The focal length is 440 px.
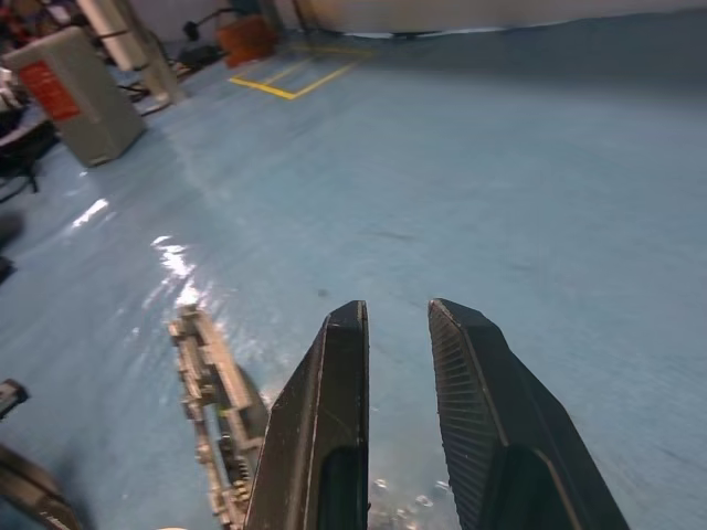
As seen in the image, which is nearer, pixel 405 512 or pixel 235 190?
pixel 405 512

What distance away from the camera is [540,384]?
6.9 cm

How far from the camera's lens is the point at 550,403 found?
0.066 metres

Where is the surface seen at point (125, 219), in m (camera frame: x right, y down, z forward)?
(-0.253, -0.054, 0.496)

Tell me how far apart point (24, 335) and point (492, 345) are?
1.420 feet

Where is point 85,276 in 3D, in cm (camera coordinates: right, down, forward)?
(-25.4, 0.9, 42.2)

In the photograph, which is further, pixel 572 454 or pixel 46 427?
pixel 46 427

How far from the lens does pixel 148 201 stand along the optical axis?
514 millimetres

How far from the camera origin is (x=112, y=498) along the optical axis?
0.731 feet

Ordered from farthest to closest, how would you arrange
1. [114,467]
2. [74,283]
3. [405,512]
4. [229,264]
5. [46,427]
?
1. [74,283]
2. [229,264]
3. [46,427]
4. [114,467]
5. [405,512]

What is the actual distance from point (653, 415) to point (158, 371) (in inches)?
10.52

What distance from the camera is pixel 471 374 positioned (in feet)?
0.233

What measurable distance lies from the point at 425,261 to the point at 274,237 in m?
0.140

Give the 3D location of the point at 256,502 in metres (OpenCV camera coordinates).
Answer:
(-0.012, 0.032, 0.059)

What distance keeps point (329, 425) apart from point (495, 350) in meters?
0.032

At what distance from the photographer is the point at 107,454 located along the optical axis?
0.244 metres

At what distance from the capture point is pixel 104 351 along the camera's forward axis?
31.9 cm

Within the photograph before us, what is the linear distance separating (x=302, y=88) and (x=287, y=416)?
0.640 metres

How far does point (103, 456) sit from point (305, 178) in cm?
28.3

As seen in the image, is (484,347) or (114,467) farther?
(114,467)

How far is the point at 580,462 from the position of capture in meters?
0.060

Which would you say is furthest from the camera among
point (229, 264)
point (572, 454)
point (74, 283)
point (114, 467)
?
point (74, 283)

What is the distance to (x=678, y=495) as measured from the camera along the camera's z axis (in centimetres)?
14.7
